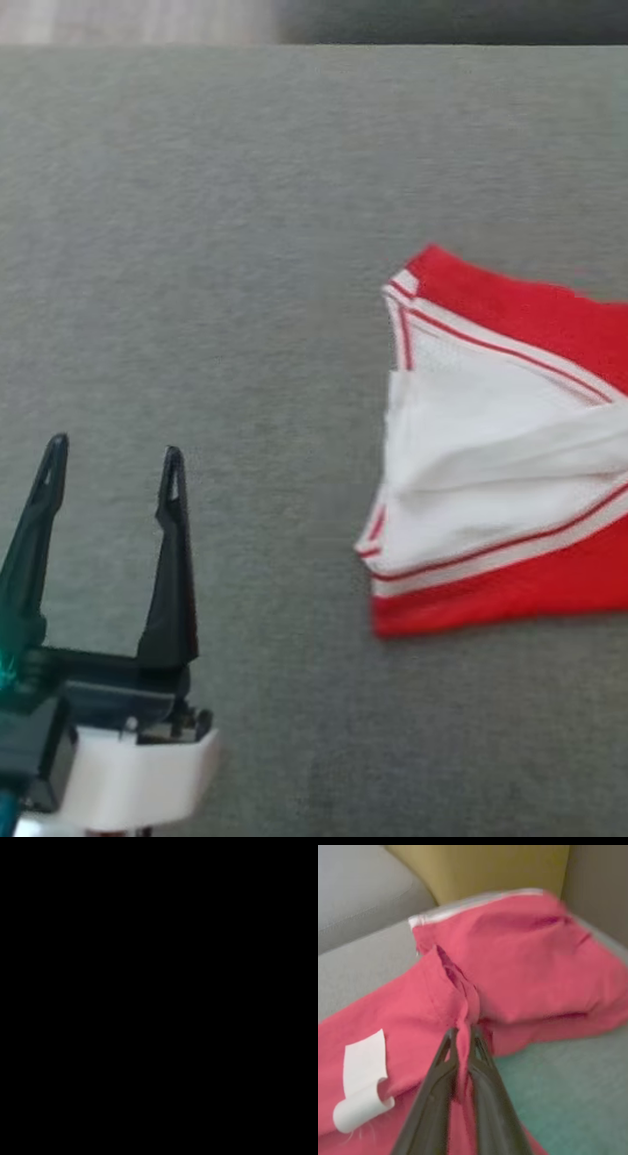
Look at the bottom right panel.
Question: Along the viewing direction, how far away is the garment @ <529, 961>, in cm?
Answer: About 19 cm.

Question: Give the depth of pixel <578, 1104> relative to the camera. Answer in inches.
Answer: I'd say 5 in.

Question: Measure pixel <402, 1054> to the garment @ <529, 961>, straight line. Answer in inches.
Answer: It's about 5 in.

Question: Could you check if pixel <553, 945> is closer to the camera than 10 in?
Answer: yes

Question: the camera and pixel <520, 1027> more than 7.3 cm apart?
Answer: yes

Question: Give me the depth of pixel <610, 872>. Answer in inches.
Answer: Maybe 18 in.

